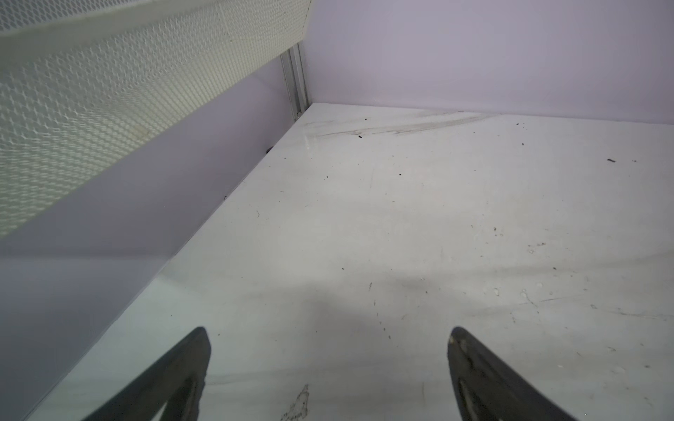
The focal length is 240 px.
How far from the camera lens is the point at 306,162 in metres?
0.34

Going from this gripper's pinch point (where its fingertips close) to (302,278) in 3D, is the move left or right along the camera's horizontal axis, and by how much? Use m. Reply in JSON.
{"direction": "left", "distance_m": 0.025}

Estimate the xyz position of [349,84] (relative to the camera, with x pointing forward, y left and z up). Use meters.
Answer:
(0.445, -0.036, 0.217)

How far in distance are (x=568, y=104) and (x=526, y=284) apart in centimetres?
31.2

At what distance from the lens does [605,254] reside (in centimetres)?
18.9

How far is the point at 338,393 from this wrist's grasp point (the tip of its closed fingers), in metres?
0.09

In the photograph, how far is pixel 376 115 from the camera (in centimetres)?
40.1

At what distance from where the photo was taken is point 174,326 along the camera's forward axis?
199mm

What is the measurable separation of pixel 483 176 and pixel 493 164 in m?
0.03

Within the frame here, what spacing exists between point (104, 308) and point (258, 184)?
0.640 feet

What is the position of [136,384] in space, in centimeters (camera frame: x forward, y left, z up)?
(6.5, 5.4, -4.6)

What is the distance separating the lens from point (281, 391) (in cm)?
15.8

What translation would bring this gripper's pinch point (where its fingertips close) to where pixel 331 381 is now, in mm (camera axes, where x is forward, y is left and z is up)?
(64, -1, -58)

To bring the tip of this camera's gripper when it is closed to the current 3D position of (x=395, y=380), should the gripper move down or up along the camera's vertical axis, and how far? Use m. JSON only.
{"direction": "down", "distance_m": 0.054}

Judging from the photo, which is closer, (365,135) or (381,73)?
(365,135)

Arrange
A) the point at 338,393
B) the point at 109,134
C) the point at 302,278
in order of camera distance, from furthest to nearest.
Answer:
the point at 302,278
the point at 338,393
the point at 109,134

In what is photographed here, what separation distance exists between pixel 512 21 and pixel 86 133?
448 mm

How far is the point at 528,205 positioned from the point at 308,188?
0.761 ft

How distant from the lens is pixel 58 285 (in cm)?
20.5

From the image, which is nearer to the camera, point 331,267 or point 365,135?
point 331,267

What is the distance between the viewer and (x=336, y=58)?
16.72 inches

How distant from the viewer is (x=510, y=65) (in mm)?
337

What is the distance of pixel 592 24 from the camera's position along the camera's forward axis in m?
0.28

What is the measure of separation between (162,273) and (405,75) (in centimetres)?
43.1

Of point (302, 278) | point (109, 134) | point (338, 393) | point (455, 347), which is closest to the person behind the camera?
point (455, 347)

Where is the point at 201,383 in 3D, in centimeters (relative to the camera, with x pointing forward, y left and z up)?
(8.9, 4.8, -6.2)

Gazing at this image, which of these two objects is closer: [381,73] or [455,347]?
[455,347]
